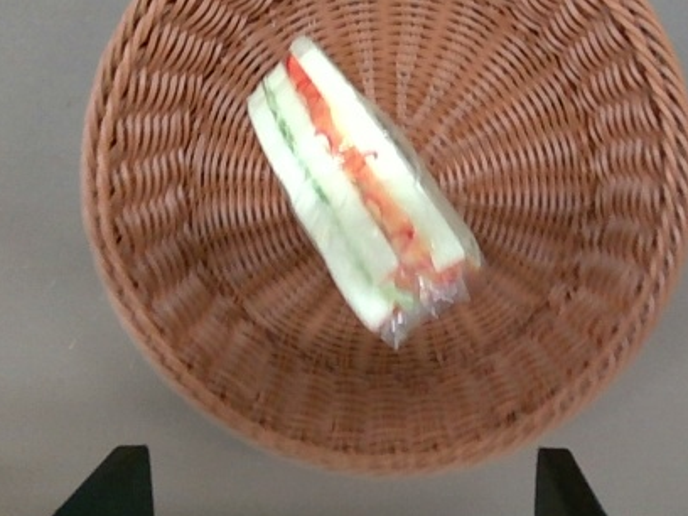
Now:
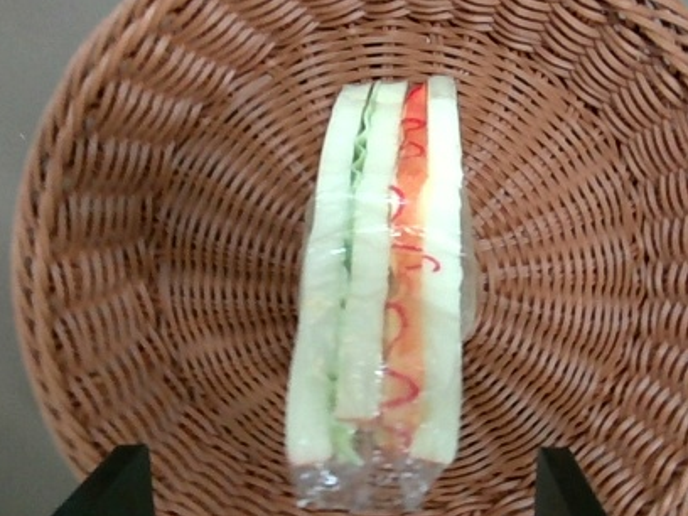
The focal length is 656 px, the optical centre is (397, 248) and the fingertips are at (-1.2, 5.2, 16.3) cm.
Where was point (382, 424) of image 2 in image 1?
[406, 266]
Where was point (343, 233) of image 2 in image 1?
[308, 182]
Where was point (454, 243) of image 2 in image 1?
[376, 132]
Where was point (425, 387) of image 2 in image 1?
[415, 225]
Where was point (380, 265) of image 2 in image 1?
[342, 183]
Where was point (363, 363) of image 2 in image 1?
[371, 242]
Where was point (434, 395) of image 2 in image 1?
[423, 226]
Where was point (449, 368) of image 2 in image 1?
[420, 203]
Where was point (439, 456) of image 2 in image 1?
[454, 258]
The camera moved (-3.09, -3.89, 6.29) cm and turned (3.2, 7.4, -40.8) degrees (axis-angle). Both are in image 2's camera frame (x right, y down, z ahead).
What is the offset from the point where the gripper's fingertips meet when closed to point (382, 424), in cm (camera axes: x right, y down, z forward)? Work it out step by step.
Match in image 1: (406, 266)
Lens distortion: small
Without the rotation = (406, 266) rotated by (-3.2, -7.4, 40.8) degrees = (301, 272)
Parallax in y = 272 - 424 = -152 px
Pixels from centre = 272 - 248 = 24 px
Depth = (focal length * move down - pixels from centre * move ahead) / parallax = (656 * (-3.89) - 24 * 6.29) / (-152) = (-2551.84 - 150.96) / (-152) = -2702.8 / (-152) = 17.8 cm
Right of the camera = (x - centre x) * depth / focal length = (382 - 397) * 17.8 / 656 = -0.4 cm
Down from the camera = (y - centre y) * depth / focal length = (424 - 248) * 17.8 / 656 = 4.8 cm
From the fingertips = (right, down, depth) - fingertips = (-0.4, 4.8, 17.8) - (-1.2, 5.2, 16.3) = (0.8, -0.4, 1.5) cm
Between the fingers? no
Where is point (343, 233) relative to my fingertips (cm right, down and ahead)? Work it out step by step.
Match in image 1: (308, 182)
Lens distortion: small
Without the rotation = (308, 182) rotated by (-3.2, -7.4, 40.8) degrees = (282, 143)
Parallax in y = 143 - 233 = -90 px
Pixels from centre = 143 - 248 = -105 px
Depth = (focal length * move down - pixels from centre * move ahead) / parallax = (656 * (-3.89) - (-105) * 6.29) / (-90) = (-2551.84 - (-660.45)) / (-90) = -1891.39 / (-90) = 21.0 cm
Right of the camera = (x - centre x) * depth / focal length = (343 - 397) * 21.0 / 656 = -1.7 cm
Down from the camera = (y - centre y) * depth / focal length = (233 - 248) * 21.0 / 656 = -0.5 cm
From the fingertips = (right, down, depth) - fingertips = (-1.7, -0.5, 21.0) - (-1.2, 5.2, 16.3) = (-0.5, -5.7, 4.7) cm
Between the fingers? no
